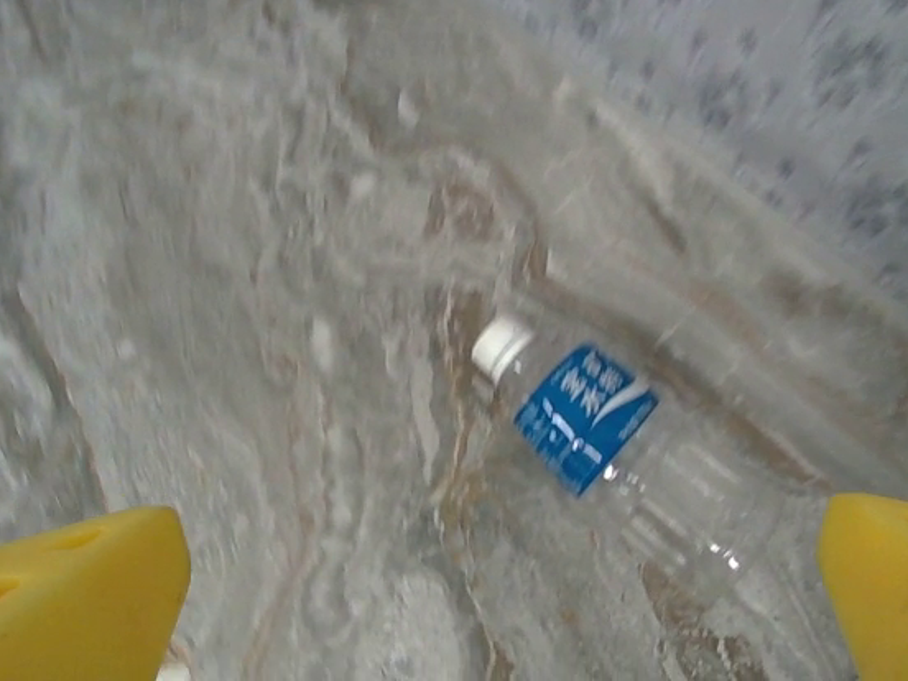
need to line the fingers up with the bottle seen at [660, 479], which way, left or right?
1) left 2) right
2)
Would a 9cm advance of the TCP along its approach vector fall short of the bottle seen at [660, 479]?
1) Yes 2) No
1)
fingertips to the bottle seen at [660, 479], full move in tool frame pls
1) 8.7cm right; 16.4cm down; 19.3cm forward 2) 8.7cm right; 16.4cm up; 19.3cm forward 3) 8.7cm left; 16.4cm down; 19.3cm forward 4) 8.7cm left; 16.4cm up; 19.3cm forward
1)
